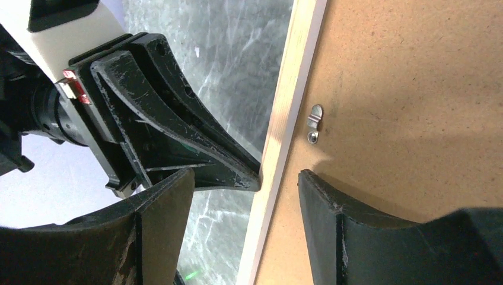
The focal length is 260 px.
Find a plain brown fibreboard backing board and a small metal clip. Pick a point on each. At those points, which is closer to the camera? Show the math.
Plain brown fibreboard backing board: at (406, 81), depth ≈ 10.4 cm
Small metal clip: at (315, 117), depth ≈ 14.3 cm
Compare the depths: 10.4 < 14.3
Closer to the camera: plain brown fibreboard backing board
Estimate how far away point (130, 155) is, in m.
0.170
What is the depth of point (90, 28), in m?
0.148
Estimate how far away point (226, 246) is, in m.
0.301
